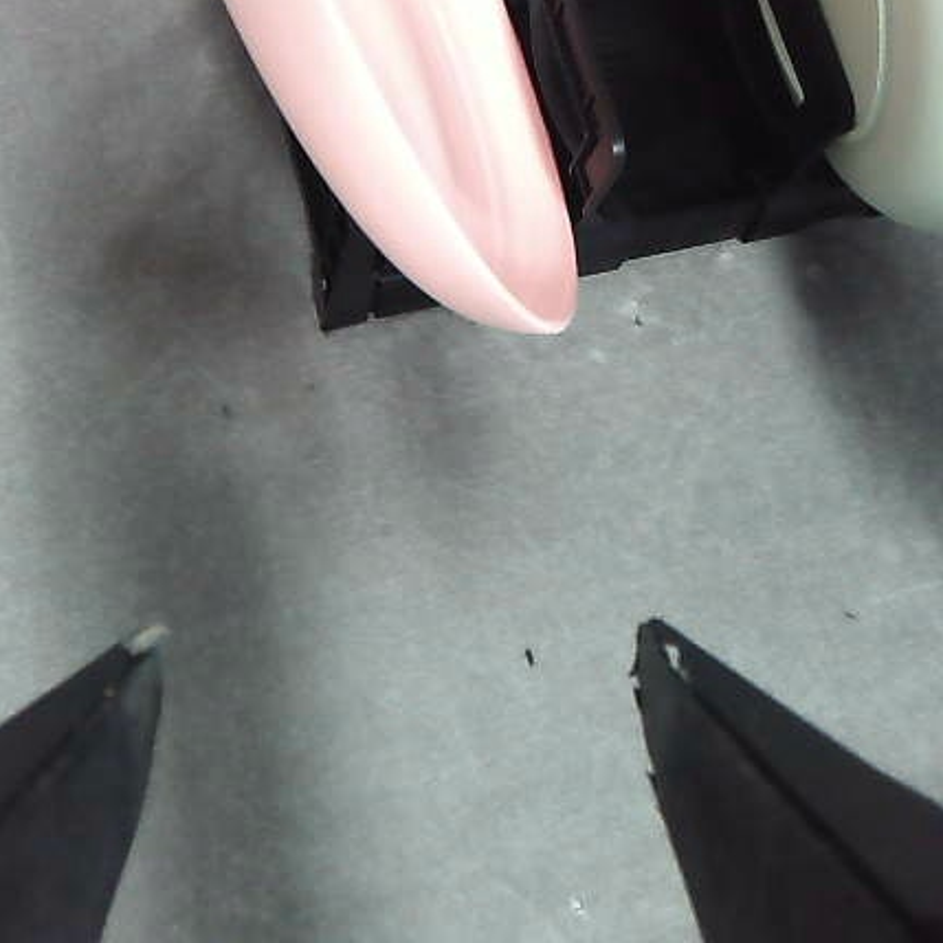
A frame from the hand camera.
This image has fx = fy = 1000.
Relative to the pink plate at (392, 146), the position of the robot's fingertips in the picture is lower.
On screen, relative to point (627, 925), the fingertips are higher.
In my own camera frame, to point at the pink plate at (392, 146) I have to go up.
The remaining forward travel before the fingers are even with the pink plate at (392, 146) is 8.7 centimeters.
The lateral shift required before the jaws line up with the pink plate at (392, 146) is 0.3 centimeters to the left.
